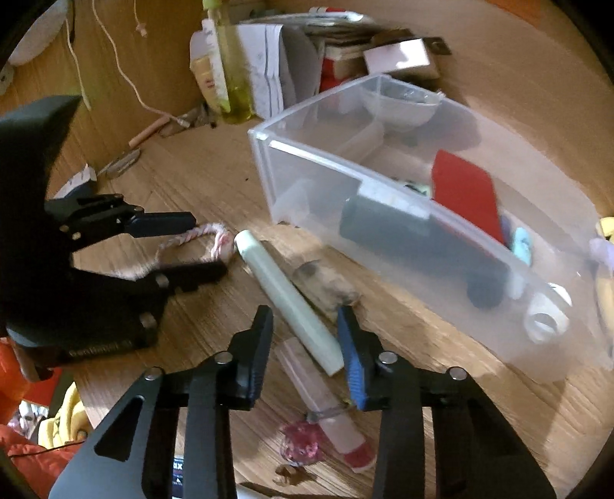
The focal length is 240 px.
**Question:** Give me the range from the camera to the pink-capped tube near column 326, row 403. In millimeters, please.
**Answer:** About 101 mm.

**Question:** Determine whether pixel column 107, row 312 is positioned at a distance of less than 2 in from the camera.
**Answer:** No.

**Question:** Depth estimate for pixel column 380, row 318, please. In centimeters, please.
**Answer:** About 13.6 cm.

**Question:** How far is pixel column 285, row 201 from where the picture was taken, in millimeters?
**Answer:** About 154 mm.

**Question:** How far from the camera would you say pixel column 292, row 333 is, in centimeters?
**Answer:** About 13.5 cm.

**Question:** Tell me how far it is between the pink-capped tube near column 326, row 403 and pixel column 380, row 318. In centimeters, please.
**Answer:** About 6.1 cm.

